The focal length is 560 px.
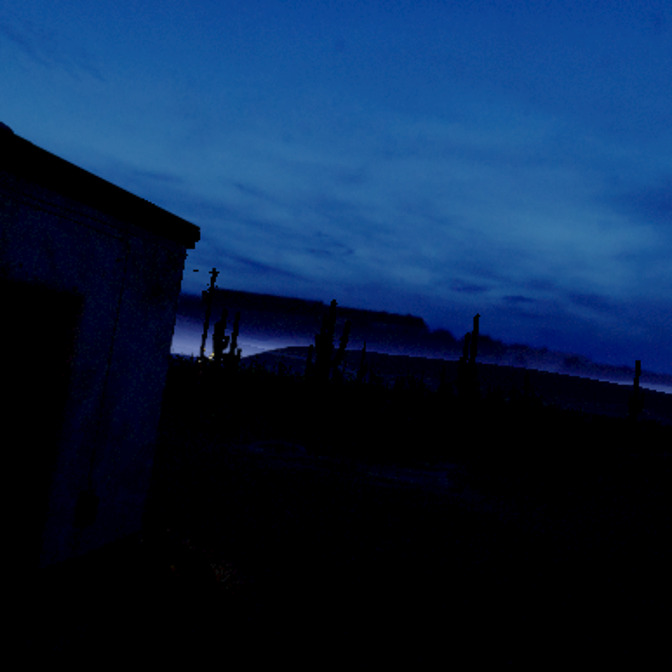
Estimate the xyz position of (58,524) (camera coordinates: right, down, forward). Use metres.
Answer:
(-2.45, 1.67, 5.18)

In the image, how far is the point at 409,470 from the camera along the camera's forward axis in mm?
20714

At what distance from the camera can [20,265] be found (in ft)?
14.7

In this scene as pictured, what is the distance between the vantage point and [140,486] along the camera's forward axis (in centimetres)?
620

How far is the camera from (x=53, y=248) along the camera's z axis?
4.73 metres

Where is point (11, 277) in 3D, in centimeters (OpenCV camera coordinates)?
(-247, -45, 441)

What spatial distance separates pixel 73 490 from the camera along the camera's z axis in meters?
5.30

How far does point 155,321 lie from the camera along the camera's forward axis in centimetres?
611

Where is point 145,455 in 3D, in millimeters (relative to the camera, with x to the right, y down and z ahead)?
(-2046, 1280, 6220)

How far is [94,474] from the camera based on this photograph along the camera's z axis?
18.1ft

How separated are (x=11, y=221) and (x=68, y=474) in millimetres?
2277

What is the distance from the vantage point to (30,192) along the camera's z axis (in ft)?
14.6

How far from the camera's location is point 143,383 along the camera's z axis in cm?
605
